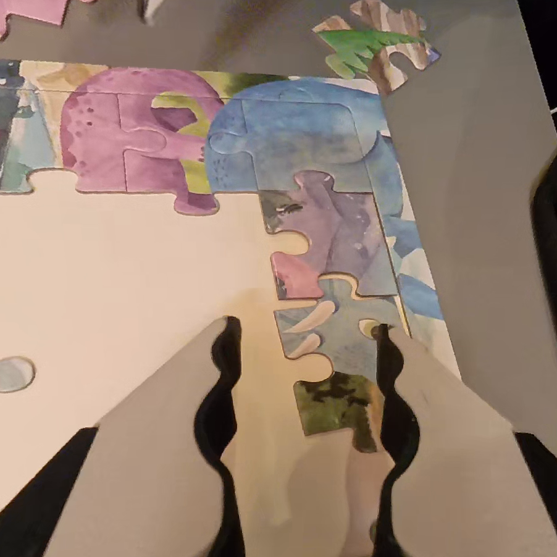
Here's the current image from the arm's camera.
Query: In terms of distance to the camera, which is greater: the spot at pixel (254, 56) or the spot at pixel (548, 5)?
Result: The spot at pixel (548, 5).
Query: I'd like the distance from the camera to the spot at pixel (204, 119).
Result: 21.6 centimeters.
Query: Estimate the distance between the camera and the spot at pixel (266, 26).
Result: 24.8 centimeters.
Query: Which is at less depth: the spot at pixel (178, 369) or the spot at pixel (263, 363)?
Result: The spot at pixel (178, 369).
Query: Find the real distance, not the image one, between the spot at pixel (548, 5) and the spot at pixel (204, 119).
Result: 21.0 centimeters.
